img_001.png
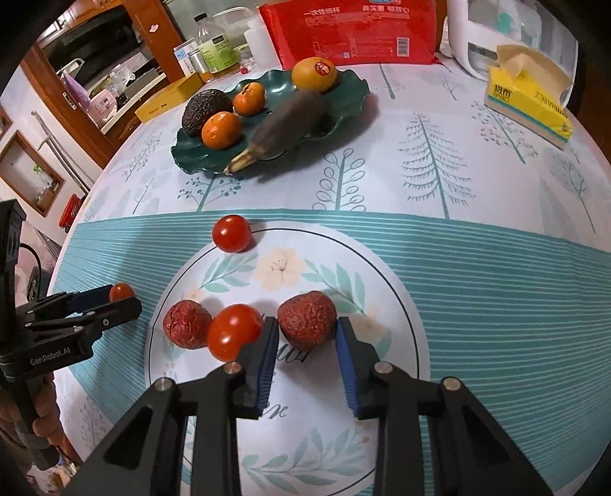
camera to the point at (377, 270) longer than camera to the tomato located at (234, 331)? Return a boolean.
true
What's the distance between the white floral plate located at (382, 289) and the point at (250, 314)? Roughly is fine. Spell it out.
eight centimetres
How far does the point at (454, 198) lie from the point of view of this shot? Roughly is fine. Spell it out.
fifteen centimetres
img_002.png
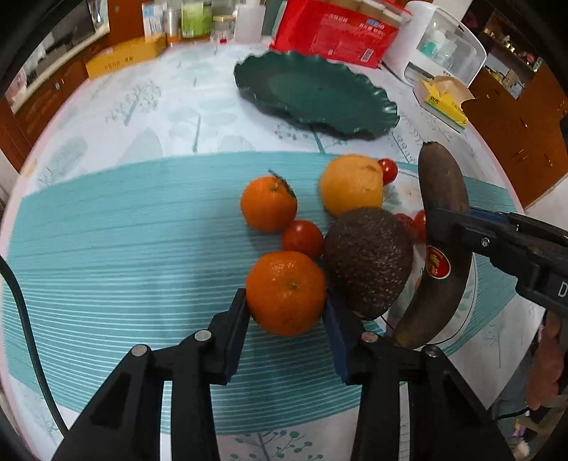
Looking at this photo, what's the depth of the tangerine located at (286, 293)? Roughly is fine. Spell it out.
ten centimetres
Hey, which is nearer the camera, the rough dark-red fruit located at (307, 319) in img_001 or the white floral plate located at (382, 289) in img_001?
the rough dark-red fruit
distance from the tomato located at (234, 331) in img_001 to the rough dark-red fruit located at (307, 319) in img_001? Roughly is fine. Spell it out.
four centimetres
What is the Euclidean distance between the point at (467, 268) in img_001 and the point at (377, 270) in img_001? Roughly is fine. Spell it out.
six centimetres
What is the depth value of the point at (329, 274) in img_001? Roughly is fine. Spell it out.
fourteen centimetres
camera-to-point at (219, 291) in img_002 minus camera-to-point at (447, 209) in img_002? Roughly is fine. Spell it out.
five centimetres
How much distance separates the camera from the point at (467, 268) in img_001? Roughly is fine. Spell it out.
twelve centimetres
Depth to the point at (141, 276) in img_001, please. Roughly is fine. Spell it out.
nineteen centimetres
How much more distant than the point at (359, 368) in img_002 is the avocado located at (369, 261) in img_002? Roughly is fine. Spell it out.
five centimetres
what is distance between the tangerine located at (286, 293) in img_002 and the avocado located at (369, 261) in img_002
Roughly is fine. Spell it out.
five centimetres
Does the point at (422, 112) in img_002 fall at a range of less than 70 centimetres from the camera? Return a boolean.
true
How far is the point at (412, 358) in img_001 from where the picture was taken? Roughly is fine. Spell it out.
eleven centimetres
